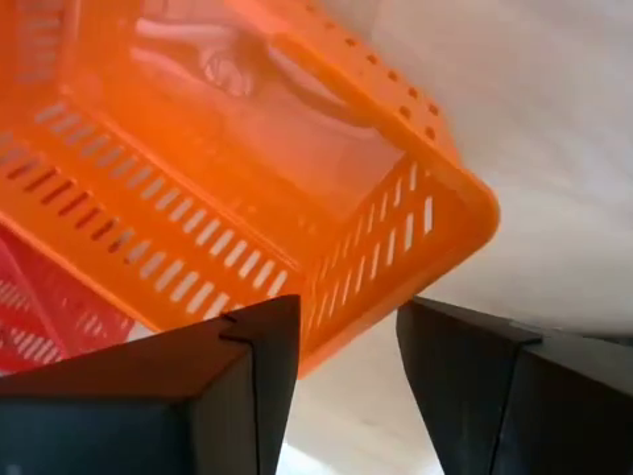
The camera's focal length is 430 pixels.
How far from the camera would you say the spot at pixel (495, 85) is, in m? 0.133 meters
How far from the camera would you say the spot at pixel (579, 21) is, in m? 0.115 meters
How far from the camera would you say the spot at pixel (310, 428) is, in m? 0.296 meters
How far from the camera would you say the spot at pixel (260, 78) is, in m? 0.155 meters
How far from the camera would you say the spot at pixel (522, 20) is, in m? 0.121 meters
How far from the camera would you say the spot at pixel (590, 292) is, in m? 0.152 meters
